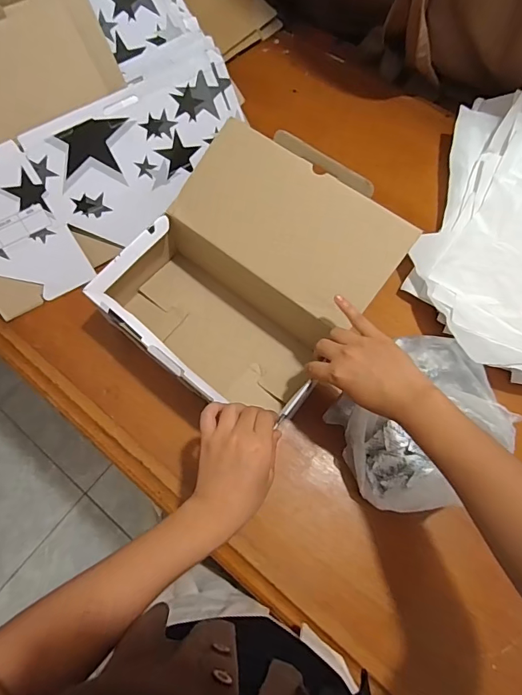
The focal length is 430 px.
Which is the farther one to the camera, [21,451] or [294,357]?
[21,451]

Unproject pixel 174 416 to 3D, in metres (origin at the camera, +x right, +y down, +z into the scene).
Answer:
(-0.113, 0.088, 0.554)

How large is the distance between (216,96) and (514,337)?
0.514 meters

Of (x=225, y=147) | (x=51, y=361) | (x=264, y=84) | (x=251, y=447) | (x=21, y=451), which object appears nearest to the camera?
(x=251, y=447)

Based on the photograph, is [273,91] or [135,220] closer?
[135,220]

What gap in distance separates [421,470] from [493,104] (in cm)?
57.1

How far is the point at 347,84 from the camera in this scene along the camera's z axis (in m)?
0.750

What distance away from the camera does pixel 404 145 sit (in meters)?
0.721

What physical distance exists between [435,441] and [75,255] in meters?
0.512

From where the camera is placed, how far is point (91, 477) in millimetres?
1246

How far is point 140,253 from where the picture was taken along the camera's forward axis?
0.534 m

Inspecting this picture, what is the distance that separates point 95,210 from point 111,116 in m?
0.124

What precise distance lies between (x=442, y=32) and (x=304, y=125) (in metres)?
0.257

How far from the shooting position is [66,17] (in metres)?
0.512

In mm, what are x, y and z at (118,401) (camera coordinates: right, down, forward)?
(-187, 69, 557)

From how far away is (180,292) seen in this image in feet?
2.021

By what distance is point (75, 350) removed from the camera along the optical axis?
57.7cm

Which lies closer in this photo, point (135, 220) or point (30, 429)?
point (135, 220)

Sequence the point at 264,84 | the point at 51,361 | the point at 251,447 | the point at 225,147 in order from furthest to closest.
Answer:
1. the point at 264,84
2. the point at 51,361
3. the point at 225,147
4. the point at 251,447

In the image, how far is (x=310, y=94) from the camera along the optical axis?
739 millimetres

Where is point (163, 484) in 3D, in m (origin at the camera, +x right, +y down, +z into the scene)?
(-0.119, 0.166, 0.526)

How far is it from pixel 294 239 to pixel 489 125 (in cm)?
39.5

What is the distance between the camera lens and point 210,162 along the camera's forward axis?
521mm
